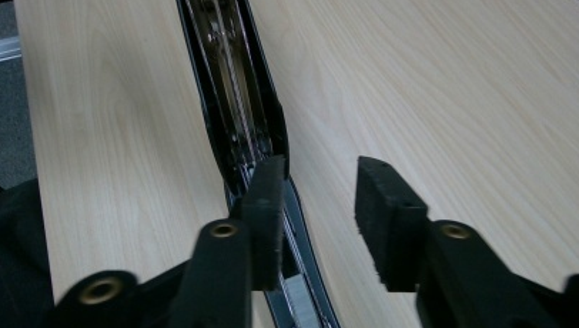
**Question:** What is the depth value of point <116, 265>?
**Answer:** 22.1 cm

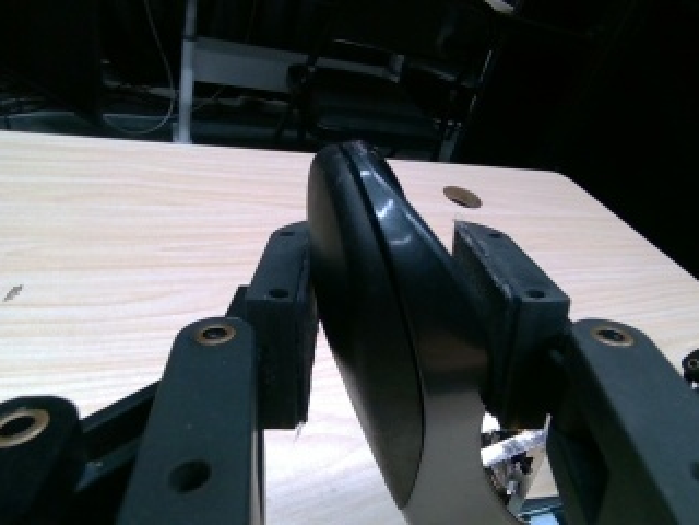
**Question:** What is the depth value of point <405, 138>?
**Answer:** 132.8 cm

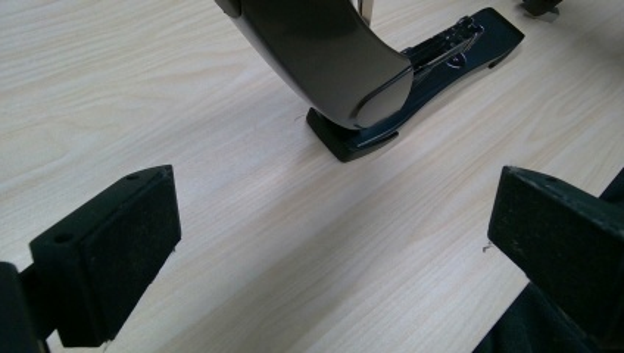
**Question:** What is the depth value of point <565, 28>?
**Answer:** 33.6 cm

